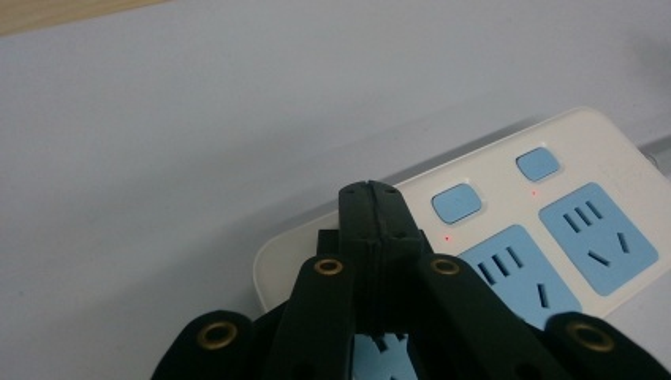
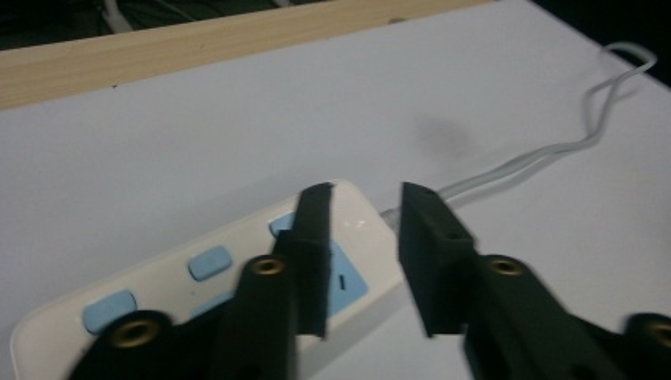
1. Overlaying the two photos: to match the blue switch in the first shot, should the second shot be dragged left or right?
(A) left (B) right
(B) right
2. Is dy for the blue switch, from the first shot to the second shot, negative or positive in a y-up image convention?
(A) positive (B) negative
(B) negative
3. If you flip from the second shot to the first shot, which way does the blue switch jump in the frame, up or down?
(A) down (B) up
(B) up
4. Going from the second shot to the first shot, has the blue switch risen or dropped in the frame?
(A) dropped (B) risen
(B) risen
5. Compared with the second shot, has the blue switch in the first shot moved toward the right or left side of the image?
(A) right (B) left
(A) right
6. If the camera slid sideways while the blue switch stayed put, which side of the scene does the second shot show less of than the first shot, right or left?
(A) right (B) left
(B) left
